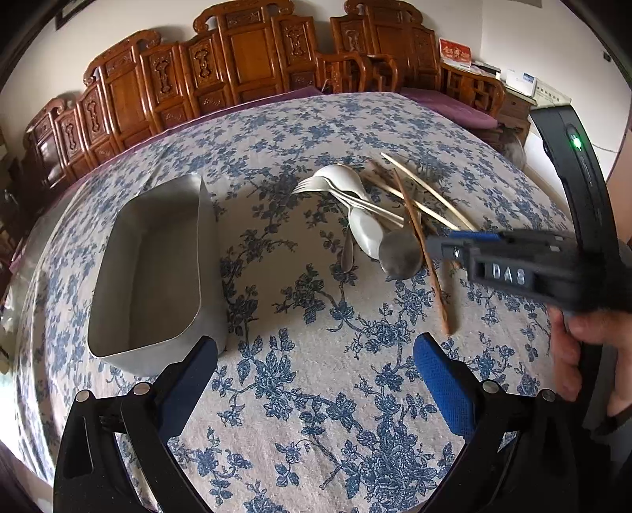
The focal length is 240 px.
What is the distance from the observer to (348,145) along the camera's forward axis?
0.360m

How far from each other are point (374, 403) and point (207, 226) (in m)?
0.210

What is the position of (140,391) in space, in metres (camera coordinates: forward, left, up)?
(0.062, 0.062, -0.044)

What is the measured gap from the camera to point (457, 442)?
120 mm

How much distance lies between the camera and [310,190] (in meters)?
0.287

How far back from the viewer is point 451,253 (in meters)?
0.158

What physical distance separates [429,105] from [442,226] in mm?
907

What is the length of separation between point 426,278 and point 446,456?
15.5 cm

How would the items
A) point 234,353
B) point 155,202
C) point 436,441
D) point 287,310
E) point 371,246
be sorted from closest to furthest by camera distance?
point 436,441
point 234,353
point 287,310
point 371,246
point 155,202

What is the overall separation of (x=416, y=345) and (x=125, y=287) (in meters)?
0.274

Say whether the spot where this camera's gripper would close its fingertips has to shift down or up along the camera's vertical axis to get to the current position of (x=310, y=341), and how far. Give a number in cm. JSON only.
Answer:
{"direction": "down", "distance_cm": 2.1}

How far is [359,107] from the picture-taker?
0.498m

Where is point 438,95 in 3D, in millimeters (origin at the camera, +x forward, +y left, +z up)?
(945, -668, 940)

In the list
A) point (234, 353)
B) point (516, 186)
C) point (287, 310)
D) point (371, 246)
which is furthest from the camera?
point (516, 186)

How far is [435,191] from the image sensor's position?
28.1 centimetres

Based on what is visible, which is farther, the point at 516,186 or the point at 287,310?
the point at 516,186

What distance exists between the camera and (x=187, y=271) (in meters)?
0.226

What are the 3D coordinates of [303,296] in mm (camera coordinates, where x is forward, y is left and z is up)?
(204, 10, -24)

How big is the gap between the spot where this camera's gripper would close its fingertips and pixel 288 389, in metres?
0.063

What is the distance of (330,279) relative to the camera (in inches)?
8.36

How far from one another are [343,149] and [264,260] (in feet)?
0.782

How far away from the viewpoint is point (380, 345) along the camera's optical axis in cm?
17.4

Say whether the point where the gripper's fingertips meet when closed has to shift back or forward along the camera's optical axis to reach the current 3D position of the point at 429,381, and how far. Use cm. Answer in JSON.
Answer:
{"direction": "back", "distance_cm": 4.1}

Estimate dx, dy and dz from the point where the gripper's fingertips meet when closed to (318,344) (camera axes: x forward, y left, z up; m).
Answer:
(0.048, -0.002, -0.023)

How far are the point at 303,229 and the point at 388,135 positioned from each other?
0.285 metres

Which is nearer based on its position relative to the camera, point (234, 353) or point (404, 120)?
point (234, 353)

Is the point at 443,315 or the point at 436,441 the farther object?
the point at 443,315
